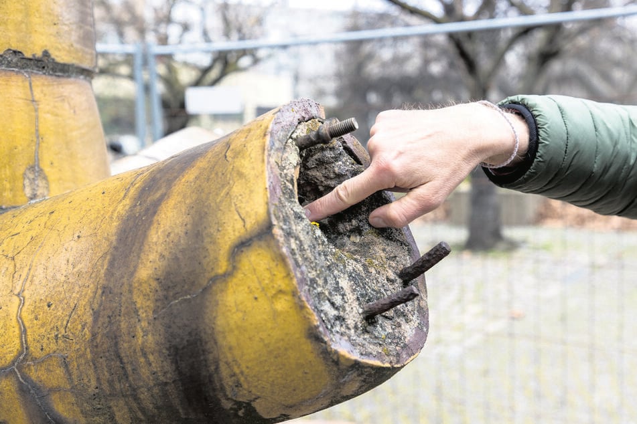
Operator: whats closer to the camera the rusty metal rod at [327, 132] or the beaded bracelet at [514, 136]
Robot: The rusty metal rod.
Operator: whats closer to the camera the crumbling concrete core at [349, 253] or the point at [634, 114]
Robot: The crumbling concrete core at [349, 253].
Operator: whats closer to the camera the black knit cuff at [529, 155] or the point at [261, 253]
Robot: The point at [261, 253].
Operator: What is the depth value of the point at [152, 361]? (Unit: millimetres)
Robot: 756 millimetres.
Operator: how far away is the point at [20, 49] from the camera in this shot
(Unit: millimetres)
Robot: 1028 millimetres.
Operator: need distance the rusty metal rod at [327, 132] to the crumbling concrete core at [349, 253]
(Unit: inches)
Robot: 4.7 inches.
